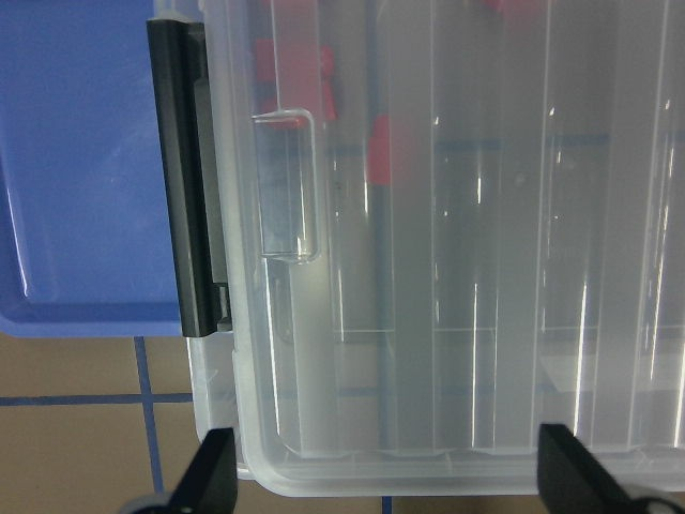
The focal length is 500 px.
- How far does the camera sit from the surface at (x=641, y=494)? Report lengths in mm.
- About 259 millimeters from the camera.
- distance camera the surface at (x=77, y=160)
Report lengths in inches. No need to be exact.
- Somewhere near 17 inches.
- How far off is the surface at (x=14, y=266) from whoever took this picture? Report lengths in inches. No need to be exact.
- 18 inches.
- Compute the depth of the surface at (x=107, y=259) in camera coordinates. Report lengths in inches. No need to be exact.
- I'd estimate 18 inches.
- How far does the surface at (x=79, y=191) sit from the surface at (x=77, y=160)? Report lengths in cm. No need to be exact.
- Approximately 3 centimeters.
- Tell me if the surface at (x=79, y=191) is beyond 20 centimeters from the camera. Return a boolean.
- True
